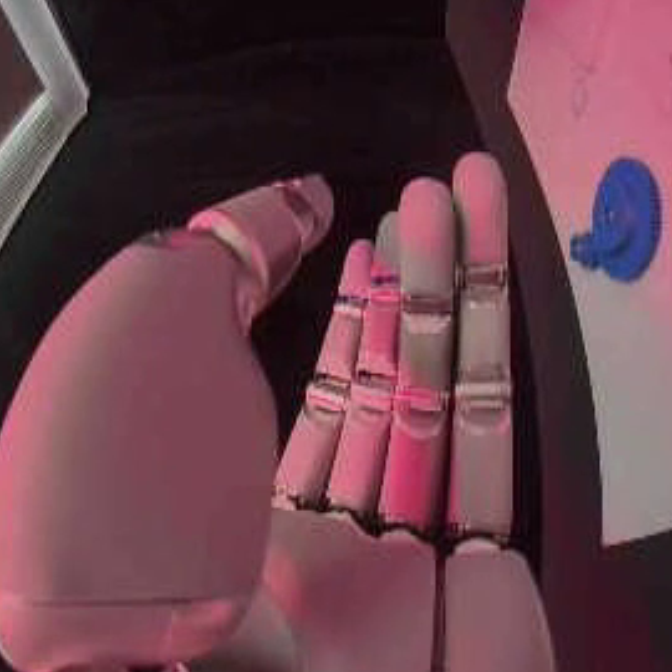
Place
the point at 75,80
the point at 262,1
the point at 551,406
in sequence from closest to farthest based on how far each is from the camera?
the point at 551,406, the point at 262,1, the point at 75,80

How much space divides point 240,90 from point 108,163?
1.864 feet

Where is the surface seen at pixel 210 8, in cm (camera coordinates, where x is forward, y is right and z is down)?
(88.4, -38.0, -89.7)

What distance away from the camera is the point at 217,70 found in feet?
3.336

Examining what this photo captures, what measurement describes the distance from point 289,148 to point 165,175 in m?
0.411

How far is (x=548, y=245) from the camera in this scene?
306 mm

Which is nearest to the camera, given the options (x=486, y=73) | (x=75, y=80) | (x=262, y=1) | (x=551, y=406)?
(x=551, y=406)

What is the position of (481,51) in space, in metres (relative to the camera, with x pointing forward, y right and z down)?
(0.433, 0.241, -0.335)

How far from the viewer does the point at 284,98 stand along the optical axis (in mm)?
886

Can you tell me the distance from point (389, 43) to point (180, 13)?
74.9cm

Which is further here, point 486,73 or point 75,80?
point 75,80

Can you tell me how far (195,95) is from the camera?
1.002 m

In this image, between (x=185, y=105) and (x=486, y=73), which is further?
(x=185, y=105)

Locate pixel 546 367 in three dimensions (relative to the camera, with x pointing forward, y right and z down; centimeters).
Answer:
(31.1, 21.1, 2.6)

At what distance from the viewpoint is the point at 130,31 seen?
0.982 m

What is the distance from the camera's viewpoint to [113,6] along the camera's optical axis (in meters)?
0.889

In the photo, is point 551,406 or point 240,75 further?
point 240,75

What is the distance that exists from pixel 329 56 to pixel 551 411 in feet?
3.189

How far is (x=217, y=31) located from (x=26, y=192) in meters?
1.161

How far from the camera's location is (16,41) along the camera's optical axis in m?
0.868

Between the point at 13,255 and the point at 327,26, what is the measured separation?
1502mm

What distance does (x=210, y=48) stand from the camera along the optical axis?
3.336 feet

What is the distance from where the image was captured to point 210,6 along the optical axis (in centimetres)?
87.7
